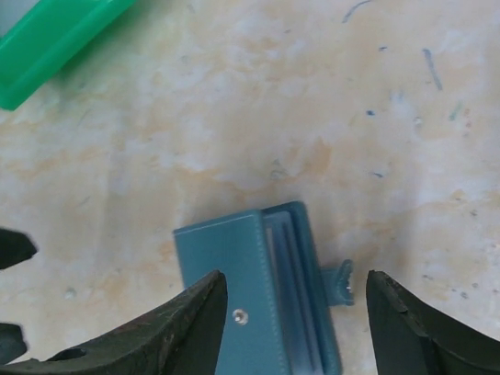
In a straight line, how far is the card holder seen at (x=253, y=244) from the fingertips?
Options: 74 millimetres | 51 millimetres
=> 51 millimetres
